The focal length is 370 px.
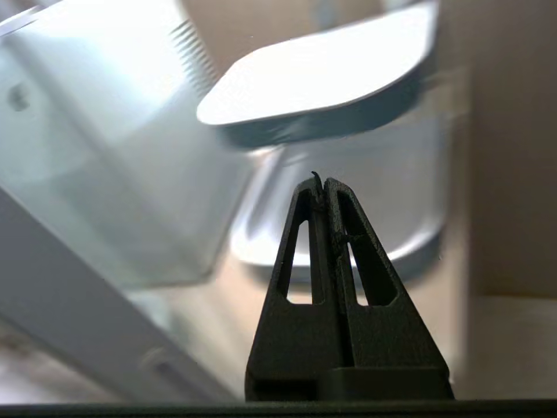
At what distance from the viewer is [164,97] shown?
27.15 inches

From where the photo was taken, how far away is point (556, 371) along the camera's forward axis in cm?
111.7

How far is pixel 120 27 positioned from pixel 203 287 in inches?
18.36

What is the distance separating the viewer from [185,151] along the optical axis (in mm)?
724

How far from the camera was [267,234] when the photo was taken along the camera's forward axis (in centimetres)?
71.4

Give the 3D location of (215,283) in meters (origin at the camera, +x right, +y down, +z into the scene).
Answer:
(-0.119, 0.142, 0.730)

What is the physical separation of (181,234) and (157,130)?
0.186 m

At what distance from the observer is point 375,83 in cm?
50.0

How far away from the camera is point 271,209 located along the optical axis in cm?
75.1

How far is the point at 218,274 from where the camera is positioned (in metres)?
0.743

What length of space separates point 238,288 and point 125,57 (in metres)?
0.435

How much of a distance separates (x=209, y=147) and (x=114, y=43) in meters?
0.253

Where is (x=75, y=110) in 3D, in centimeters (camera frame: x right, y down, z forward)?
(-28.5, -13.8, 54.3)

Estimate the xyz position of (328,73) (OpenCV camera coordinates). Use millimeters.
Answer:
(77, -210, 587)

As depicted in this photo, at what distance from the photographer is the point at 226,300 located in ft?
2.274

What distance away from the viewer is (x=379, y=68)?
532 millimetres

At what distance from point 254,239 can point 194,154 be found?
0.205 metres

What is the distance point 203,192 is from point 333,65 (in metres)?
0.342
